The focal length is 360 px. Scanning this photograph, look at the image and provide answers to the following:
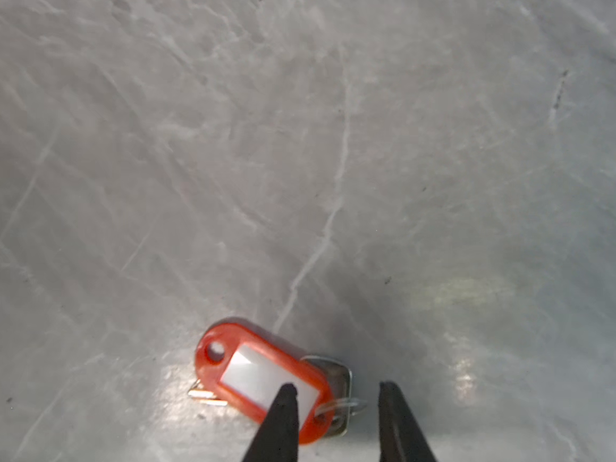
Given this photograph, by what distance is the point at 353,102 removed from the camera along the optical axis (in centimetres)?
11.5

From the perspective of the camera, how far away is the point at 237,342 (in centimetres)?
12.3

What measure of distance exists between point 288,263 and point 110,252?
59mm

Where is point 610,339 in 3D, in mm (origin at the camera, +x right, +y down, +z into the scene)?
(101, 34, 115)

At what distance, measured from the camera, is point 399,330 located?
12.0 centimetres

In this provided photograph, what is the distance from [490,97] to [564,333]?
0.078 metres

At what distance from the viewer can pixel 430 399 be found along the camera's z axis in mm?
121

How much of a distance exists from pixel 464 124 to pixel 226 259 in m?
0.089

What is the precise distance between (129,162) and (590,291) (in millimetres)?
158

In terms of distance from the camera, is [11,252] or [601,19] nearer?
[601,19]

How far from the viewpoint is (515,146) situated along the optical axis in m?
0.112

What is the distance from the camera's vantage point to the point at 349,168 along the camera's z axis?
4.61 inches

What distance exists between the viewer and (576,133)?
110 millimetres

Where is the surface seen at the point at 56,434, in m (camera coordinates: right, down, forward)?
(-0.082, 0.062, 0.132)

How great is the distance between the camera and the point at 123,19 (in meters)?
0.119

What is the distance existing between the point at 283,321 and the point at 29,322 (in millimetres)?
84

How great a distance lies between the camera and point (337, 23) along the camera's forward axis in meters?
0.113

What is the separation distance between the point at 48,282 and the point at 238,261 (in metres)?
0.063

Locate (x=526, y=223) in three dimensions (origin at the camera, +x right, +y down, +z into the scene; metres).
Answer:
(0.073, -0.002, 0.114)
